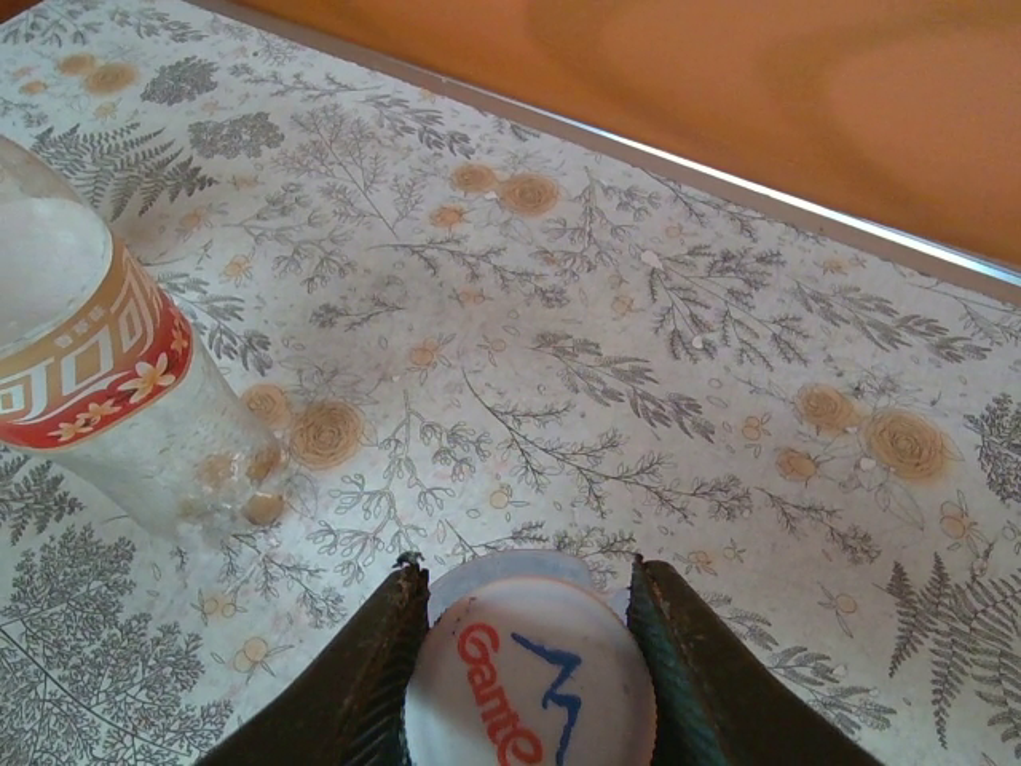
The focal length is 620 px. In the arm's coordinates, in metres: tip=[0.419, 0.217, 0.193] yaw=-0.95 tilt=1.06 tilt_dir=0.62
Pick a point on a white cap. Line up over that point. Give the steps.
White cap: pixel (533, 669)
Spot straight below the gripper: (525, 596)
Gap right in the image ~ 0.000 m
Gap up in the image ~ -0.012 m
Image right, in the arm's axes = (cos(yaw), sin(yaw)) = (cos(-0.95), sin(-0.95)) = (0.582, -0.813)
Image up, in the arm's axes = (-sin(yaw), cos(yaw)) = (0.813, 0.582)
Move = gap right * image right + gap up * image up = 0.000 * (0.582, -0.813) + (-0.012) * (0.813, 0.582) = (-0.010, -0.007) m
New position = tip + move = (0.419, 0.217) + (-0.010, -0.007) = (0.409, 0.210) m
Length of the move = sqrt((-0.010)**2 + (-0.007)**2) = 0.012 m
Lined up before the move (within 0.02 m)? 0.012 < 0.02, so yes
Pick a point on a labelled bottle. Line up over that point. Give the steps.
Labelled bottle: pixel (78, 351)
Spot straight below the gripper: (525, 596)
Gap right in the image ~ -0.117 m
Gap up in the image ~ 0.073 m
Image right, in the arm's axes = (cos(yaw), sin(yaw)) = (cos(-0.95), sin(-0.95)) = (0.582, -0.813)
Image up, in the arm's axes = (-sin(yaw), cos(yaw)) = (0.813, 0.582)
Move = gap right * image right + gap up * image up = -0.117 * (0.582, -0.813) + 0.073 * (0.813, 0.582) = (-0.009, 0.138) m
New position = tip + move = (0.419, 0.217) + (-0.009, 0.138) = (0.410, 0.355) m
Length of the move = sqrt((-0.009)**2 + 0.138**2) = 0.138 m
Lined up before the move (within 0.02 m)? 0.138 >= 0.02, so no
